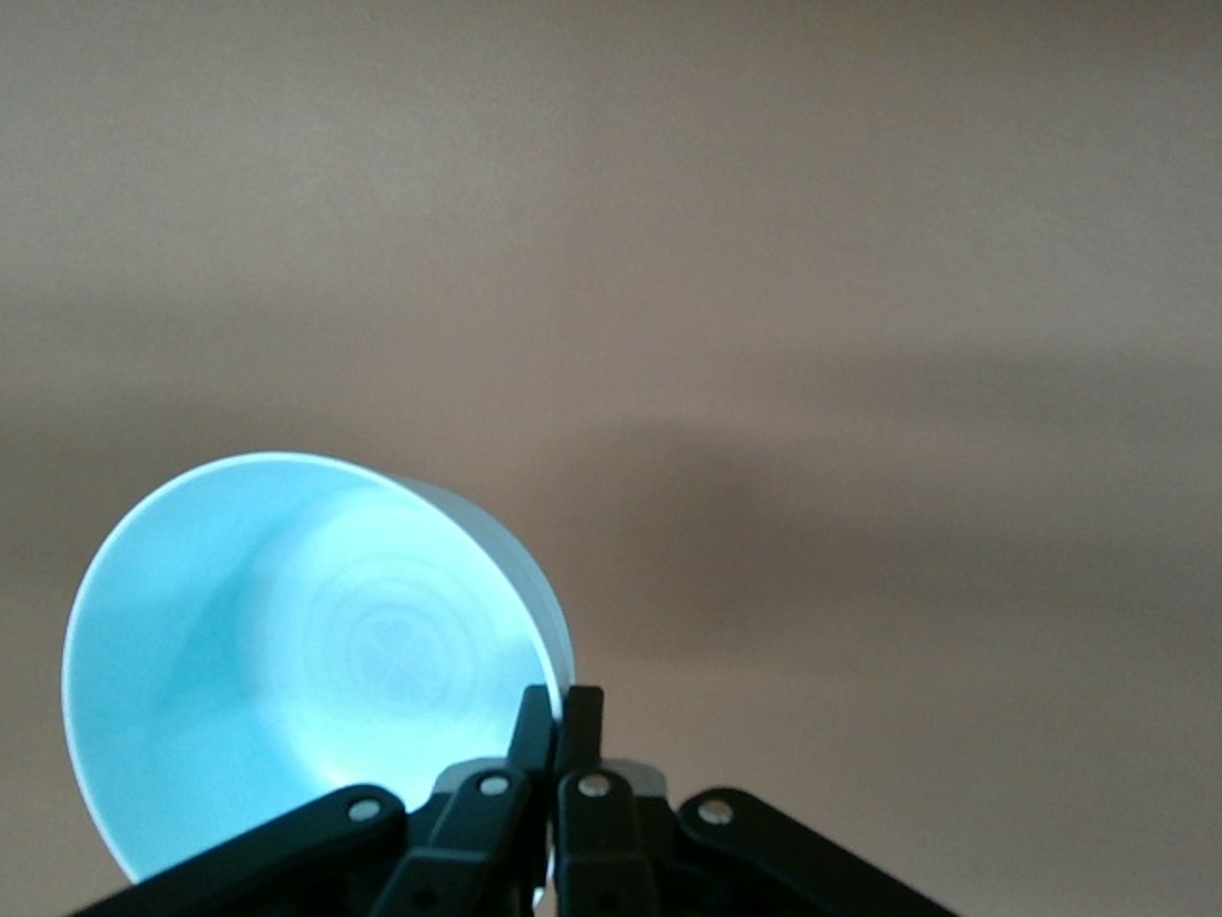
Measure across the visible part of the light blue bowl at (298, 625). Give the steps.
Real size ≈ 10.7 cm
Edge pixels: (64, 700), (542, 575)
Size in pixels = √((542 − 64)² + (700 − 575)²) = 494 px
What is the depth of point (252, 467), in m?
0.156
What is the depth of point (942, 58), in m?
0.309
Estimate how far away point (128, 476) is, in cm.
39.5
